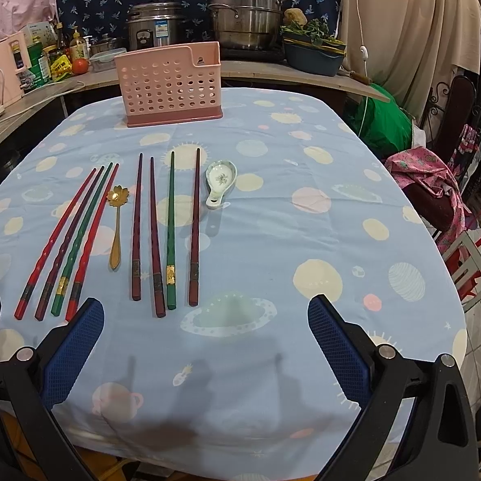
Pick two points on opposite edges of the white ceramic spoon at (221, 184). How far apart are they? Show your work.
Real span: about 3.2 cm
Edges: (206, 184), (232, 184)
Span in pixels = 232 - 206 = 26 px
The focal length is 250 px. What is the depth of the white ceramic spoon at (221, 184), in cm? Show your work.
Distance from the camera = focal length * real span / span in pixels = 250 * 3.2 / 26 = 30.8 cm
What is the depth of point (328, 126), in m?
0.430
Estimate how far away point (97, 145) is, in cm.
40.1
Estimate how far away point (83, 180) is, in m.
0.331
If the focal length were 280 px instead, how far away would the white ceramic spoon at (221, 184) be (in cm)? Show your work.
Distance from the camera = focal length * real span / span in pixels = 280 * 3.2 / 26 = 34.5 cm
